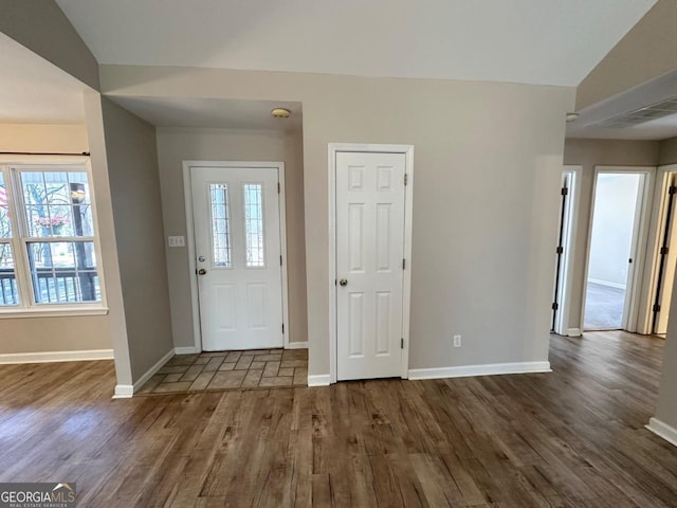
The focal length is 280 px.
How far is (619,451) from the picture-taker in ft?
5.97

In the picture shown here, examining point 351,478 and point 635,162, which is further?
point 635,162

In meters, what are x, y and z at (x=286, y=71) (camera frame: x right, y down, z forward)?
(-0.41, -1.43, 2.22)

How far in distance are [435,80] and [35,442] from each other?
156 inches

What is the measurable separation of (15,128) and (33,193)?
624mm

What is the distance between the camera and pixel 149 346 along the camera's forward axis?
2711mm

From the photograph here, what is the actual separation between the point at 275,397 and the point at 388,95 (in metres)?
2.69

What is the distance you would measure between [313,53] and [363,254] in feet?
5.29

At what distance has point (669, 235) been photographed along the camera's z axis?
3562mm

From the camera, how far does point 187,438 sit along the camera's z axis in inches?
76.5

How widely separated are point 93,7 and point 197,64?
2.04 ft

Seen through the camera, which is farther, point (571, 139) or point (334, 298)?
point (571, 139)

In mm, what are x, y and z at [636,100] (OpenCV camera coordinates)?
(2378, -1229, 2260)

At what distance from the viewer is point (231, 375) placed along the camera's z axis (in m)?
2.74

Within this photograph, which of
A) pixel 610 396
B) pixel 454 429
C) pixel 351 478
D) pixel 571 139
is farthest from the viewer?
pixel 571 139

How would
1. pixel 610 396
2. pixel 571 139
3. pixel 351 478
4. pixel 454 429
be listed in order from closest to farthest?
1. pixel 351 478
2. pixel 454 429
3. pixel 610 396
4. pixel 571 139

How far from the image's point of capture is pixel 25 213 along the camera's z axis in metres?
2.86

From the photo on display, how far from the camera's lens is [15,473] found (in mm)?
1676

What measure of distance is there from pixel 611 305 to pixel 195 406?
670 centimetres

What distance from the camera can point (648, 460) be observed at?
1744mm

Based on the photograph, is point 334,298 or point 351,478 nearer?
point 351,478

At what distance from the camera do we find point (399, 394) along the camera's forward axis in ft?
8.02

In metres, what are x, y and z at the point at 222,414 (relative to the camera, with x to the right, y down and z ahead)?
(-0.90, 1.24, 2.20)
